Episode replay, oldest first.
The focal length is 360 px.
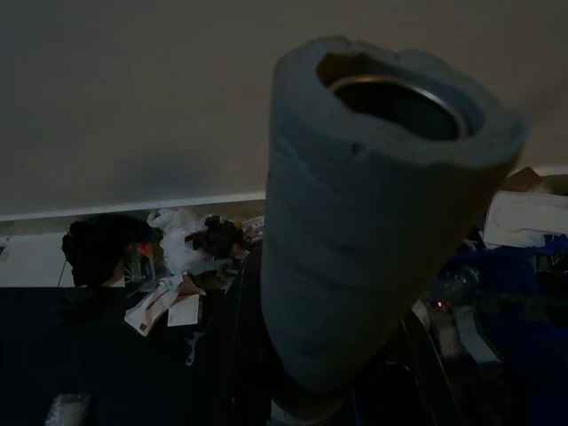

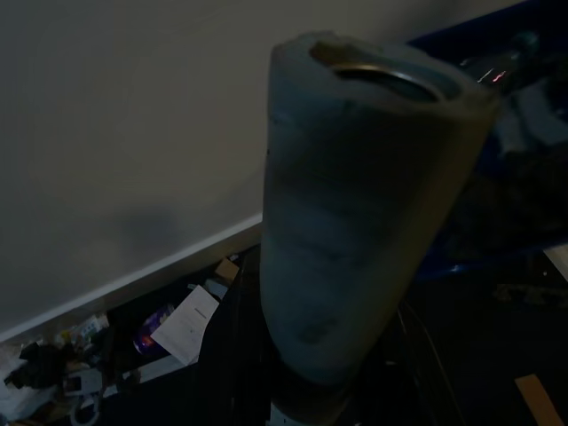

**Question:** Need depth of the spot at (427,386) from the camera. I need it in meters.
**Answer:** From where the picture was taken, the spot at (427,386) is about 0.06 m away.

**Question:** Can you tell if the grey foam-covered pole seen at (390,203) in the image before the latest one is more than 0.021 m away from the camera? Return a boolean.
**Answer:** True

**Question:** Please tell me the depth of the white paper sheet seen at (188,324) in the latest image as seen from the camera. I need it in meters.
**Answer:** The distance from the camera to the white paper sheet seen at (188,324) in the latest image is 0.63 m.

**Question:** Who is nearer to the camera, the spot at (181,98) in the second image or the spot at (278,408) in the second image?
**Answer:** Between the spot at (181,98) in the second image and the spot at (278,408) in the second image, the one more in the foreground is the spot at (278,408) in the second image.

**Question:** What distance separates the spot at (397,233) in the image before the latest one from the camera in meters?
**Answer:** Measured from the camera, the spot at (397,233) in the image before the latest one is 0.05 m away.

